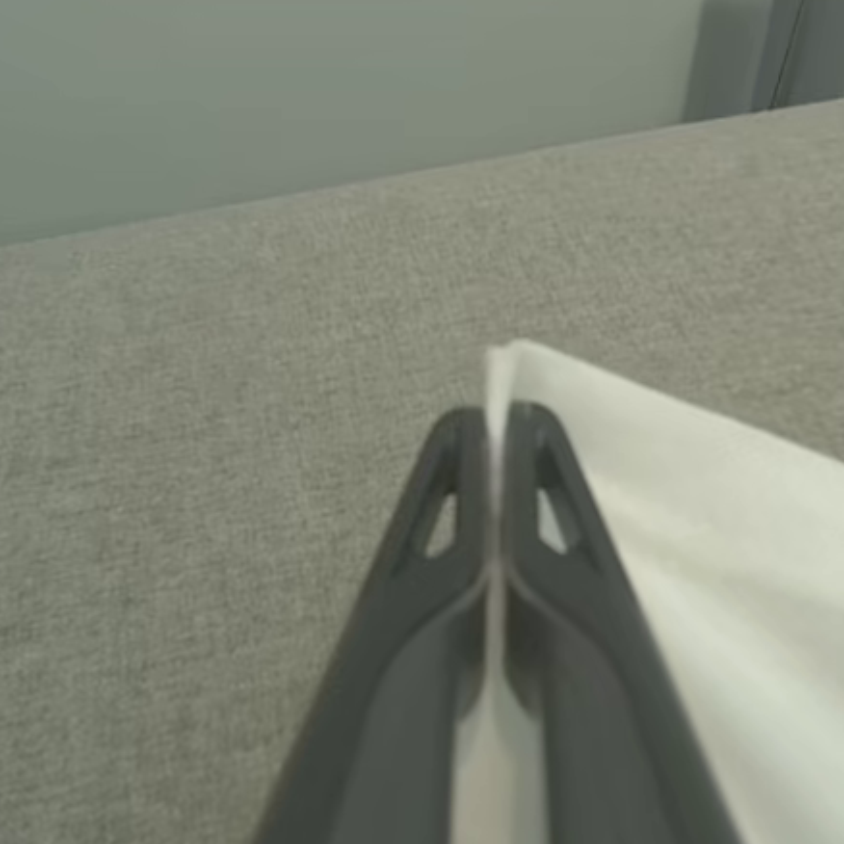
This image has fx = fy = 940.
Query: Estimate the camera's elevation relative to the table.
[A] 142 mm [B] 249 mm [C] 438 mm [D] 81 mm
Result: A
